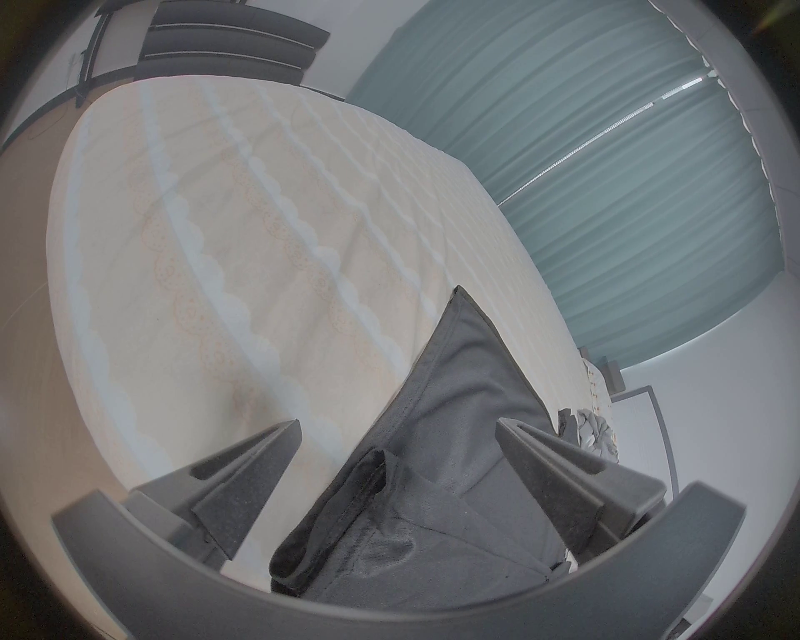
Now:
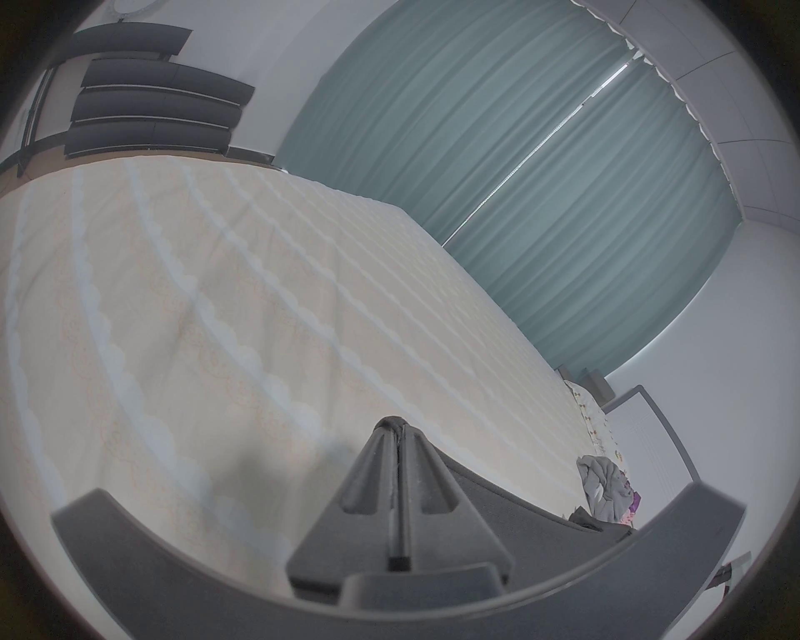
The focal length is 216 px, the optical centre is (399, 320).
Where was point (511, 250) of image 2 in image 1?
[561, 224]
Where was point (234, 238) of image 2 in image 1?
[382, 158]
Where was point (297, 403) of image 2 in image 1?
[432, 248]
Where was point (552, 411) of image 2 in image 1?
[566, 362]
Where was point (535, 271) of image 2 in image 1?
[579, 248]
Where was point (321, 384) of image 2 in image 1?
[440, 246]
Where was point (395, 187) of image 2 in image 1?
[462, 142]
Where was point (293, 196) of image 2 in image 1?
[399, 138]
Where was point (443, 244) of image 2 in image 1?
[499, 204]
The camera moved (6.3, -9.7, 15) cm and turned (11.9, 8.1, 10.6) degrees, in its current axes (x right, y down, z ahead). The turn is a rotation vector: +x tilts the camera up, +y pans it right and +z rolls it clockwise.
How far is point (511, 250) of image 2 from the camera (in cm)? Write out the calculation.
Match in image 1: (561, 224)
Lens distortion: too large to triangulate
Estimated depth ≈ 127.5 cm
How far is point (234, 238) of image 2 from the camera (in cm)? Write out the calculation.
Match in image 1: (382, 158)
Lens distortion: too large to triangulate
Estimated depth ≈ 19.1 cm
